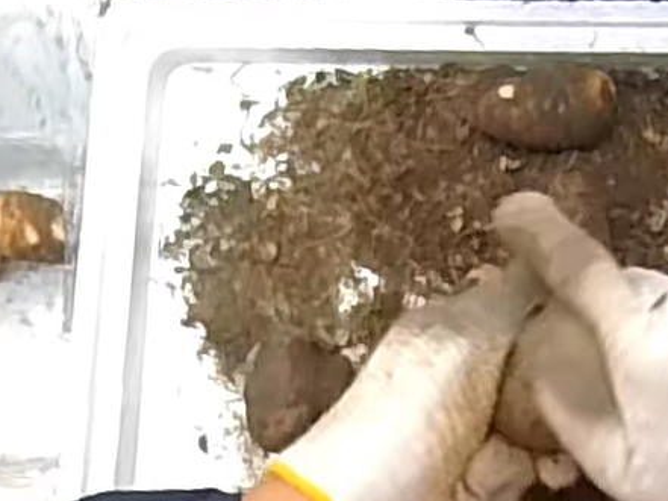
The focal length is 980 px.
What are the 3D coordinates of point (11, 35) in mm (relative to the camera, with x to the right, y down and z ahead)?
(-178, -120, 569)

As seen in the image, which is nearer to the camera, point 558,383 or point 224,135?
point 558,383

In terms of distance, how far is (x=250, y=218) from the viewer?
1.666 feet

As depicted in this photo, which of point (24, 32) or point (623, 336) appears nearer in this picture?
point (623, 336)

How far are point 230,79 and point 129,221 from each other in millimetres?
93

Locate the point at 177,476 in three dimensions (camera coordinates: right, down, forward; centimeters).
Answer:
(-7.5, 11.0, 49.1)

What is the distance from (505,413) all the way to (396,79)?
222 mm

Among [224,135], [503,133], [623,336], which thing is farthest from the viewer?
[224,135]

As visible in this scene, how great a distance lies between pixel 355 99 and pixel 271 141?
0.159ft

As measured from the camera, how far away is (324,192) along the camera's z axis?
0.50 m

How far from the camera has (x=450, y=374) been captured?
0.33 m

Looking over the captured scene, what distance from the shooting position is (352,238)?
49.7 cm

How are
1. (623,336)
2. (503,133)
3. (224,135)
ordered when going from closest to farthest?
(623,336)
(503,133)
(224,135)

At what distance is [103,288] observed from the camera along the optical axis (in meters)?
0.49

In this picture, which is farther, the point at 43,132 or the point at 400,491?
the point at 43,132

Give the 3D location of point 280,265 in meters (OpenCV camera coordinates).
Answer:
(-0.026, 0.008, 0.499)

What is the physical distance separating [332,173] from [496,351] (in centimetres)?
19.4

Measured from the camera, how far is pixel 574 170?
1.501 feet

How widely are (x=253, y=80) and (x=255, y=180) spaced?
54 mm

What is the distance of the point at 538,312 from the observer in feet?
1.00

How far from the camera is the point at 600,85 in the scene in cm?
45.5

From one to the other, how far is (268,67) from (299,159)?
54mm

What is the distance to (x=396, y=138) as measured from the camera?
0.50 m
